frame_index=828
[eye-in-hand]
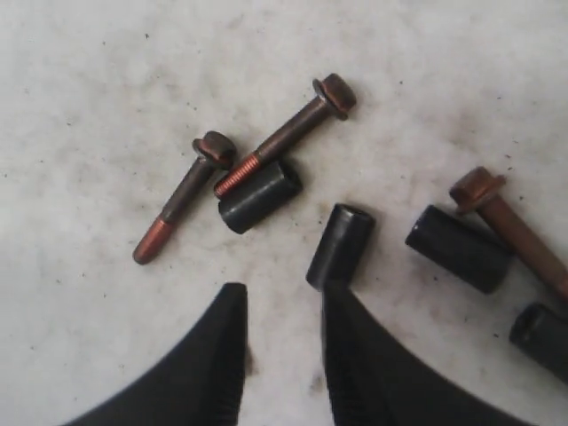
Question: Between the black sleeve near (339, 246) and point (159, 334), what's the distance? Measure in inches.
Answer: About 4.1 inches

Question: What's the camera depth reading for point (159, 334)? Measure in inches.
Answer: About 8.4 inches

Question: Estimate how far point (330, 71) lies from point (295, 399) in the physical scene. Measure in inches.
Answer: About 5.5 inches

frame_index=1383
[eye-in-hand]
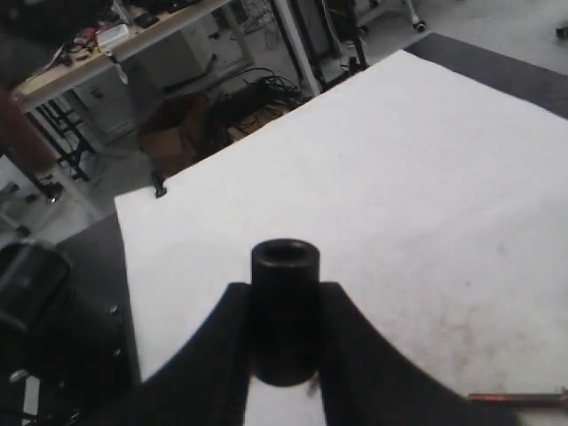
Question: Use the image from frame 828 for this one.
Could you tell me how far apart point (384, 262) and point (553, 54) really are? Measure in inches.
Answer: About 3.8 inches

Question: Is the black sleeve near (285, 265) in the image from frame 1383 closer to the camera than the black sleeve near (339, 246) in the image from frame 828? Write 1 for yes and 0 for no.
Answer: 1

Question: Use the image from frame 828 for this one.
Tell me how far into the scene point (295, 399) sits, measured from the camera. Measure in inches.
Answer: About 7.5 inches

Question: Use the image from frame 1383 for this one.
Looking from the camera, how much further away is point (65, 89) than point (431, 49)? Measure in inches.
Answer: About 29.6 inches

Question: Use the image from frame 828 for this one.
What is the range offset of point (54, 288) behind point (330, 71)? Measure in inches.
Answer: About 2.0 inches

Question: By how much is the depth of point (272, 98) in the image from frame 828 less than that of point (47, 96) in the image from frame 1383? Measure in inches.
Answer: 53.0 inches

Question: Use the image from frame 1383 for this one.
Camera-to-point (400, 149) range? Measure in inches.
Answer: About 24.6 inches

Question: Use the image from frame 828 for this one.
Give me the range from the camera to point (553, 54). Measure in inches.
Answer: About 6.1 inches

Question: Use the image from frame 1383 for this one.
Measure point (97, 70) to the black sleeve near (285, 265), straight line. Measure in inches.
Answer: About 65.7 inches

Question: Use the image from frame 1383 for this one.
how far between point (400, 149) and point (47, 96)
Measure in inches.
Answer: About 54.2 inches

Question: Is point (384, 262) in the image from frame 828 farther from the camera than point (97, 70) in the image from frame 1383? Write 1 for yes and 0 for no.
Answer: 0

